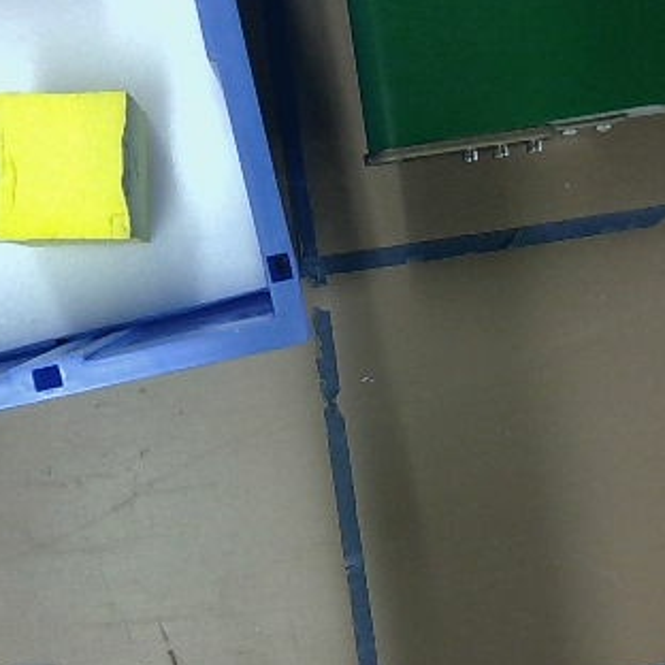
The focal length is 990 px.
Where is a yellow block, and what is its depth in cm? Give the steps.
Position in the image: (67, 156)
Opposite edges: (64, 95), (67, 240)
Size in the image = sqrt((67 - 64)^2 + (240 - 95)^2) = 145 px
True size ≈ 6.3 cm
Depth = focal length * true size / size in the image = 990 * 6.3 / 145 = 43.0 cm
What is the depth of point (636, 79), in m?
0.422
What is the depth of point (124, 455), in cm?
52.1
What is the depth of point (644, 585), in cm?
52.0
